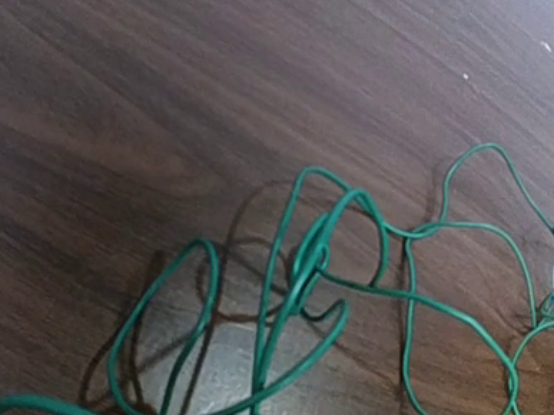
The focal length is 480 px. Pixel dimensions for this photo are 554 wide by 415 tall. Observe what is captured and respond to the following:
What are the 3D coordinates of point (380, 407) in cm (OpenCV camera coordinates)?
(3.6, 6.9, 15.6)

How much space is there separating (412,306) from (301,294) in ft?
0.163

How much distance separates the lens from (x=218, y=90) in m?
0.173

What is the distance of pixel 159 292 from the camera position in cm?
13.9

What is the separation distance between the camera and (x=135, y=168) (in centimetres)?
14.9

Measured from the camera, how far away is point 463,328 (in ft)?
0.609

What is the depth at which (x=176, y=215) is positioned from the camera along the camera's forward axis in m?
0.150

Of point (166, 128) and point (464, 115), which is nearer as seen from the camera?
point (166, 128)

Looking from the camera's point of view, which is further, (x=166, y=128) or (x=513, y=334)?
(x=513, y=334)

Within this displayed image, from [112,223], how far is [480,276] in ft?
0.506

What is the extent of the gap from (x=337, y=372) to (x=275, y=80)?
0.369 feet

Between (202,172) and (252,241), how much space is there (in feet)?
0.093

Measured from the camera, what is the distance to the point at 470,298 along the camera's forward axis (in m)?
0.193

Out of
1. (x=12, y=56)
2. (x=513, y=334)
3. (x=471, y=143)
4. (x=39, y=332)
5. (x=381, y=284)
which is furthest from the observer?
(x=471, y=143)

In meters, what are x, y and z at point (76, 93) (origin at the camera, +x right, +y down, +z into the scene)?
(-0.067, -0.038, 0.148)

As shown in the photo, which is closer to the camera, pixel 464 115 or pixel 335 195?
pixel 335 195

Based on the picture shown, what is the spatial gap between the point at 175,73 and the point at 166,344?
0.095m

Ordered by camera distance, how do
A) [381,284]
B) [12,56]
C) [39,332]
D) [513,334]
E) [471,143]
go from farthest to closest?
[471,143]
[513,334]
[381,284]
[12,56]
[39,332]

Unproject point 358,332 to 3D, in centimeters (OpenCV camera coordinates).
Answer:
(2.9, 4.4, 16.3)

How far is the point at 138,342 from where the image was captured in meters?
0.131

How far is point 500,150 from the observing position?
0.241 m

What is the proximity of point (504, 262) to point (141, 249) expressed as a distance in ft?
0.542

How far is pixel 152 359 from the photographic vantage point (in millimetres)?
131
